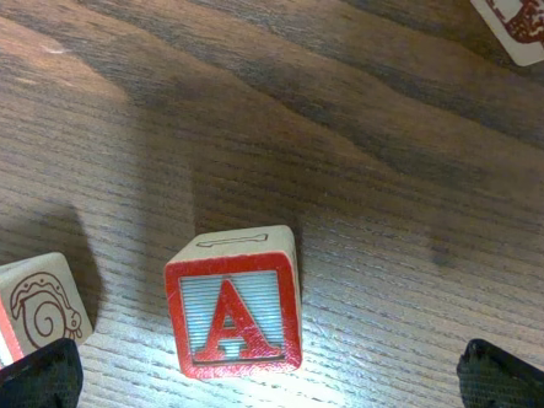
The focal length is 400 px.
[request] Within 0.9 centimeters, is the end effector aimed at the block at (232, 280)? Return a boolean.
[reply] False
